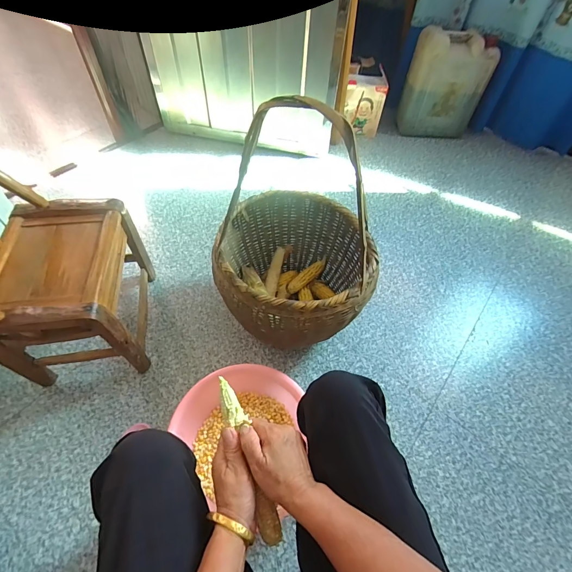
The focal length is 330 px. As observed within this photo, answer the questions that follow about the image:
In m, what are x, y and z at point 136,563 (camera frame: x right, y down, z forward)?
(-0.143, 0.266, 0.314)

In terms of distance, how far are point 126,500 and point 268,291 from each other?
64.1cm

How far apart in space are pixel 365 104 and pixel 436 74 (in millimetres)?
306

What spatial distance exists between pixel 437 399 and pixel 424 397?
1.43 inches

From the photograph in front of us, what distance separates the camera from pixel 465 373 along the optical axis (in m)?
0.938

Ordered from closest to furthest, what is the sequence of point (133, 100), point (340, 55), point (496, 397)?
1. point (496, 397)
2. point (340, 55)
3. point (133, 100)

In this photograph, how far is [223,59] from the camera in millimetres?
1301

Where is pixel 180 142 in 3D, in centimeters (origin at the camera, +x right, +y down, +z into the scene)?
(-50.2, -68.4, 155.9)

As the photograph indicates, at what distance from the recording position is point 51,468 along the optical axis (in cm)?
74.5

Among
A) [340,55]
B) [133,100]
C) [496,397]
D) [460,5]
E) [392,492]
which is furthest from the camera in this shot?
[133,100]

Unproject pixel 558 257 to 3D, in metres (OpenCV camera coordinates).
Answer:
(1.027, -0.105, 1.230)

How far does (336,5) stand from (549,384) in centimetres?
134.7

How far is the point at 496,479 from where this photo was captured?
0.782 meters

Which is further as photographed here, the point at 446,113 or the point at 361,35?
the point at 361,35

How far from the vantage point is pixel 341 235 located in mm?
951

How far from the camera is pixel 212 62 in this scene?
1.313 meters

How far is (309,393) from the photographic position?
45.2cm

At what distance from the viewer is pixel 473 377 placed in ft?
3.065

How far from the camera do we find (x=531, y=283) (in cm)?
115.2

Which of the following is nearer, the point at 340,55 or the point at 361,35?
the point at 340,55

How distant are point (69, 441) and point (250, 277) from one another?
593mm

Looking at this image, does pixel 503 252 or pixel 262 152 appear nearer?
pixel 503 252

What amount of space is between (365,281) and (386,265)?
494 millimetres
